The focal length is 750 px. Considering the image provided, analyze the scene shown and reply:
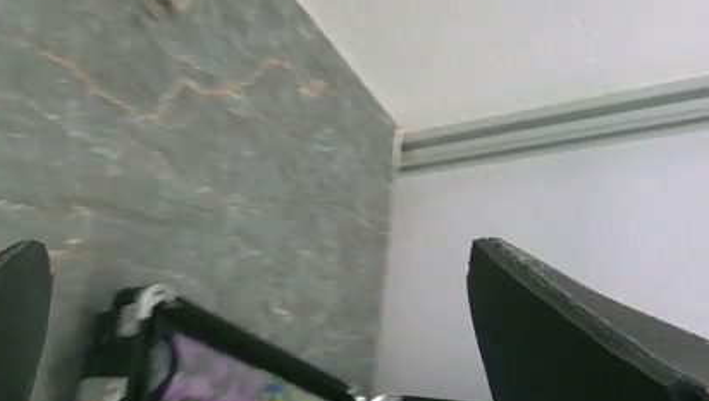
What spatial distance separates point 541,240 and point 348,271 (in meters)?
0.16

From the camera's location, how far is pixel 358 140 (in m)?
0.60

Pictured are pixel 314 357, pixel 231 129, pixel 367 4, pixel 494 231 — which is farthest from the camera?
pixel 494 231

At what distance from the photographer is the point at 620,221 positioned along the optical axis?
581 millimetres

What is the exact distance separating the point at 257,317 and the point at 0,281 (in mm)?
344

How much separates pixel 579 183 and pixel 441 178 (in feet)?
0.39

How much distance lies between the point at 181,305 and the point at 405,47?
0.32 metres

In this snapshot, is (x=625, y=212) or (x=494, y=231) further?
(x=494, y=231)

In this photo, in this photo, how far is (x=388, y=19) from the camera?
564 millimetres

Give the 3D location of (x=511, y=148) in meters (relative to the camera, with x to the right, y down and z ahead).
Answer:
(0.131, -0.045, 0.649)

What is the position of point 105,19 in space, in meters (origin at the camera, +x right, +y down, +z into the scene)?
(-0.129, -0.094, 0.370)

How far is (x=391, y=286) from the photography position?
25.46 inches

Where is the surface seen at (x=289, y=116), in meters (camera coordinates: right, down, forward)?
(-0.046, -0.059, 0.516)

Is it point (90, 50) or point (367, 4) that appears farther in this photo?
point (367, 4)

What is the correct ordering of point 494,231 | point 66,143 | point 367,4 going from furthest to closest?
point 494,231 > point 367,4 > point 66,143

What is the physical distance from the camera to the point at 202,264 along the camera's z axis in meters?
0.41

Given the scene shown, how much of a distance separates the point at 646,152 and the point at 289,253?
0.29 meters

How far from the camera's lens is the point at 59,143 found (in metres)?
0.33

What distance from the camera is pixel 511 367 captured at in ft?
0.43

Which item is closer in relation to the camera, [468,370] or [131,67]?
[131,67]

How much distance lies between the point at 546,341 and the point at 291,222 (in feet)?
1.30

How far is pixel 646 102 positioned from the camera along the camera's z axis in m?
0.60

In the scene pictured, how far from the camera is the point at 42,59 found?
0.33 meters
